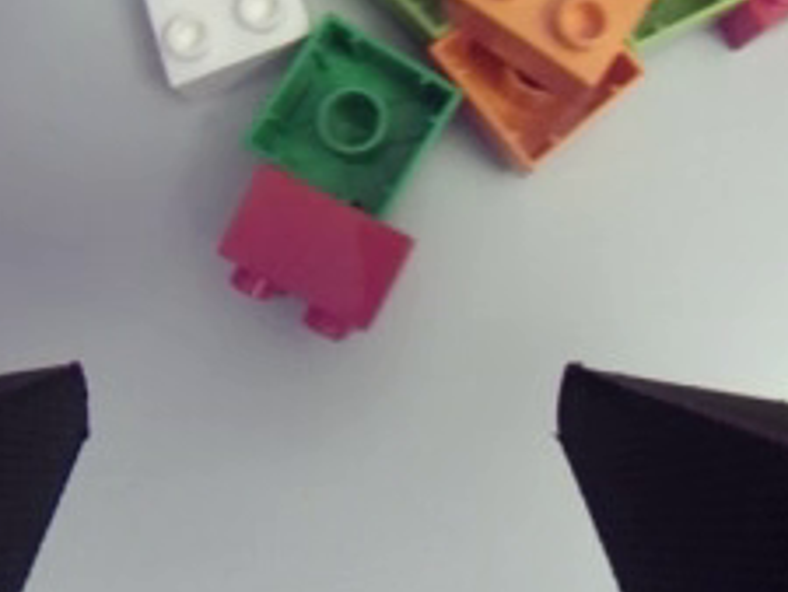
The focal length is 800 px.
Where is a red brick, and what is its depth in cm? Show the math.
Pixel: (316, 246)
Opposite edges: (233, 217), (387, 294)
Apparent size = sqrt((387 - 233)^2 + (294 - 217)^2) = 172 px
True size: about 3.1 cm
Depth = focal length * true size / apparent size = 800 * 3.1 / 172 = 14.4 cm
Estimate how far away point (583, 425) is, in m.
0.10
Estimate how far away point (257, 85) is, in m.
0.18
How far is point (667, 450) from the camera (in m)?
0.08
